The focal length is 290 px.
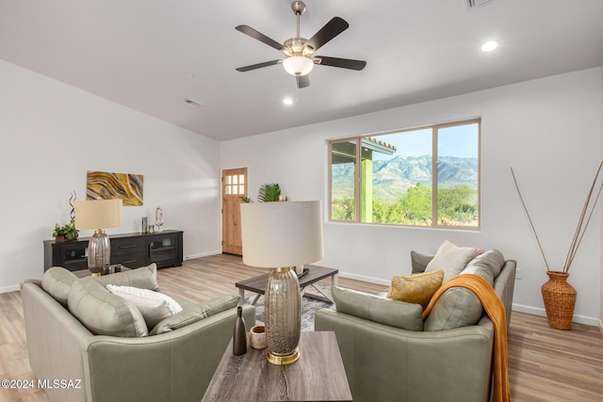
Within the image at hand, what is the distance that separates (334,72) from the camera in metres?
3.59

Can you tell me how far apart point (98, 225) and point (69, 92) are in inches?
140

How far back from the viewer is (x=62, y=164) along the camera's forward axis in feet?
15.5

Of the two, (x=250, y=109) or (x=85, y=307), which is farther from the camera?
(x=250, y=109)

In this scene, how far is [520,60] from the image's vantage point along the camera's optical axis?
303 centimetres

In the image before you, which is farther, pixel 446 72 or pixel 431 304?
pixel 446 72

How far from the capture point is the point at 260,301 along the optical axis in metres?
3.71

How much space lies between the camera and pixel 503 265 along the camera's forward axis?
2.78m

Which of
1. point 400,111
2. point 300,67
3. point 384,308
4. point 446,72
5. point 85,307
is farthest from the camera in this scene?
point 400,111

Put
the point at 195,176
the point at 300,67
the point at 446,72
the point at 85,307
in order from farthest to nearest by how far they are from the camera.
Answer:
the point at 195,176, the point at 446,72, the point at 300,67, the point at 85,307

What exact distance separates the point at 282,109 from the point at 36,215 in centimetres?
417

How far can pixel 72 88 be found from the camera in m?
4.76

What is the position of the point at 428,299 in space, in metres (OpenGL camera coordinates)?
(0.79, -0.62, -1.81)

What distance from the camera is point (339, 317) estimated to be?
180 cm

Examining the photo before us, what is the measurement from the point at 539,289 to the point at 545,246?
1.68ft

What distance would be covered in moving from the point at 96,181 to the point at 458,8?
224 inches

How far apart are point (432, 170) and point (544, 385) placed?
2772 millimetres

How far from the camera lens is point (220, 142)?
7.09m

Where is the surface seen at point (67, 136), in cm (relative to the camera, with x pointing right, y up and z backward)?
(-383, 106, -475)

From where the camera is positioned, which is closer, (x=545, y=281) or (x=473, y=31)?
(x=473, y=31)

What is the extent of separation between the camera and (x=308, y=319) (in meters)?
3.14

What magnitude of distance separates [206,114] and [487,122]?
14.9 ft

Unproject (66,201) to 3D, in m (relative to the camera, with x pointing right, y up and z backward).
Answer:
(-3.85, -0.02, -4.76)
